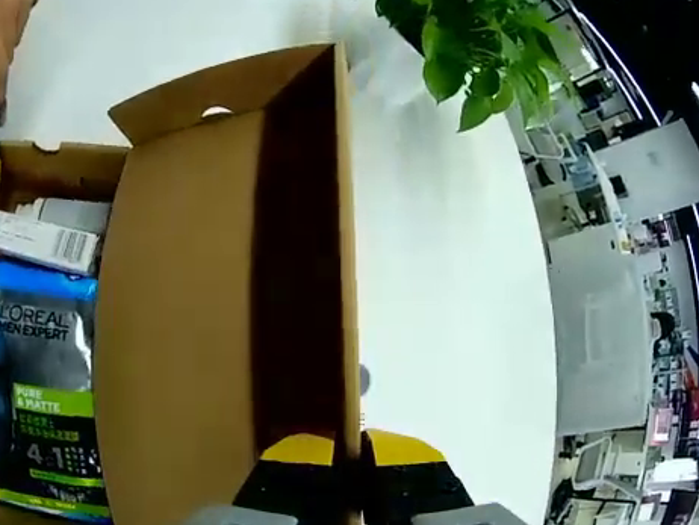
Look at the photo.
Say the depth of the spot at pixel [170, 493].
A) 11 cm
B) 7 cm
A) 11 cm
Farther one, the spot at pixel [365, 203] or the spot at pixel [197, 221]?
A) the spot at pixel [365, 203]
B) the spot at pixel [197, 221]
A) the spot at pixel [365, 203]
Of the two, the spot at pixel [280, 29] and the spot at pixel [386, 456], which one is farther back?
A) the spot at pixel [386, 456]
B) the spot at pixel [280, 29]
B) the spot at pixel [280, 29]
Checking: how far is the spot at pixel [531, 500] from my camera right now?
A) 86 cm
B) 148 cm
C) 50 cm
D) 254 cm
C) 50 cm
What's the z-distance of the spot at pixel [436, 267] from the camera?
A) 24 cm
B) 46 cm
B) 46 cm
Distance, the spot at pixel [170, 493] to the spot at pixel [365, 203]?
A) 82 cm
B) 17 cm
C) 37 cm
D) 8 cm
C) 37 cm
